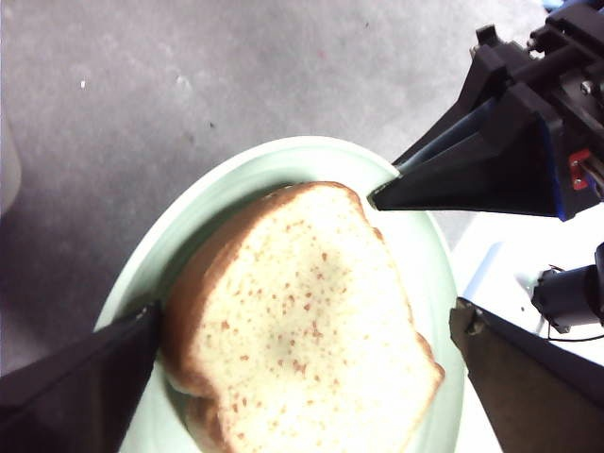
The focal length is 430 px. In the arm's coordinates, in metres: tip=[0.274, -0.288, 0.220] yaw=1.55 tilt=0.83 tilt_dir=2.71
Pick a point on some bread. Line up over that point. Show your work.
Bread: at (297, 326)
Going straight down, the gripper lands at: (308, 313)
Error right in the image ≈ -0.007 m
Error up in the image ≈ -0.005 m
Image right, in the arm's axes = (cos(yaw), sin(yaw)) = (cos(1.55), sin(1.55)) = (0.021, 1.000)
Image up, in the arm's axes = (-sin(yaw), cos(yaw)) = (-1.000, 0.021)
Move = error right · image right + error up · image up = -0.007 · (0.021, 1.000) + (-0.005) · (-1.000, 0.021) = (0.005, -0.007) m
New position = tip + move = (0.274, -0.288) + (0.005, -0.007) = (0.279, -0.295) m
Length of the move = √(0.005² + (-0.007)²) = 0.009 m
Lined up to begin with (within 0.02 m)? 0.009 < 0.02, so yes
